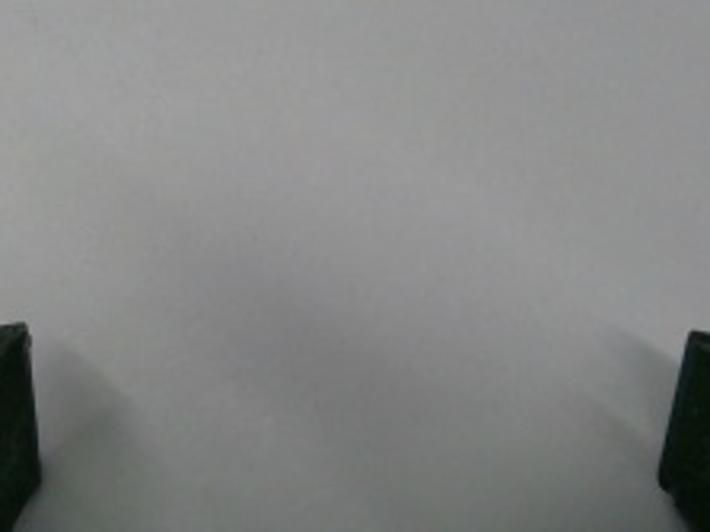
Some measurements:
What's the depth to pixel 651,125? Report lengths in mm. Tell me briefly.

The estimated depth of pixel 651,125 from the camera is 137 mm.

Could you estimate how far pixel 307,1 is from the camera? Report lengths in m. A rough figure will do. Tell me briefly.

The estimated depth of pixel 307,1 from the camera is 0.15 m.

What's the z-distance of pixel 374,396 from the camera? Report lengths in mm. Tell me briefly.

Seen from the camera, pixel 374,396 lies at a depth of 104 mm.

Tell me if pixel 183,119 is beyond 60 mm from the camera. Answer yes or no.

Yes.

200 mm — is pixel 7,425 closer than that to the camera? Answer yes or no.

Yes.

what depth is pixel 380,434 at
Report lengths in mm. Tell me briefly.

Pixel 380,434 lies at roughly 101 mm from the camera.

